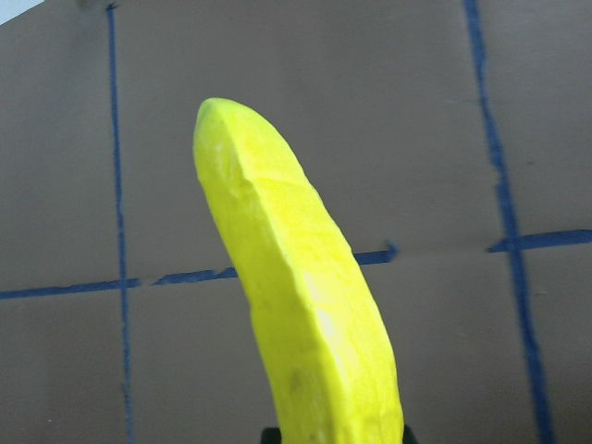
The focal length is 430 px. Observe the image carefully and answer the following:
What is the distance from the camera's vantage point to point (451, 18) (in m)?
0.350

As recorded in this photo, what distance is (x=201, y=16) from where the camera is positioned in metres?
0.467

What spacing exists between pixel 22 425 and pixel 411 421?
48.9 centimetres

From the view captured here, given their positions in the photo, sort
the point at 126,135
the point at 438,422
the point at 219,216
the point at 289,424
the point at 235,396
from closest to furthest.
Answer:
the point at 289,424
the point at 219,216
the point at 438,422
the point at 235,396
the point at 126,135

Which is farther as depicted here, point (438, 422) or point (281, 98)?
point (281, 98)

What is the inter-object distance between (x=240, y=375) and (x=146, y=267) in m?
0.159

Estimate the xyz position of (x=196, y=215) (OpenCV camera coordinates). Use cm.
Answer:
(-10.5, -0.6, 44.6)

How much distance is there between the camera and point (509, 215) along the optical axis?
0.319 m

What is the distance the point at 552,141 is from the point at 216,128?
27.4 centimetres

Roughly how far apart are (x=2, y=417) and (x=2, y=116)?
16.29 inches

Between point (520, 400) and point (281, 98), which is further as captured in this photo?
point (281, 98)

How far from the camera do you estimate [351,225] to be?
0.371 meters

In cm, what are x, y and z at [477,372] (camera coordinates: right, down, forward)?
(13.5, 11.3, 31.9)

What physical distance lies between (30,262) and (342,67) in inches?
18.37

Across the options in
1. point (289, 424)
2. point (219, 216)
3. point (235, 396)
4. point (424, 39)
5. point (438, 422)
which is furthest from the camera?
point (235, 396)

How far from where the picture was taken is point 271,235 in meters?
0.122

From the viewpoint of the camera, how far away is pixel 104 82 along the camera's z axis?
52.4cm

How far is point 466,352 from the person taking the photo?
32.3 cm

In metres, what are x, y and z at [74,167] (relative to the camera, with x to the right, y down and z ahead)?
(-0.279, -0.066, 0.535)

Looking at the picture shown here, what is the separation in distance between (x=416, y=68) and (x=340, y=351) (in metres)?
0.309

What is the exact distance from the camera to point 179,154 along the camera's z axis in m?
0.463

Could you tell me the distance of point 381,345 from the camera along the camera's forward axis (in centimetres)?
12.0

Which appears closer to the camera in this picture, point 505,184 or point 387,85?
point 505,184
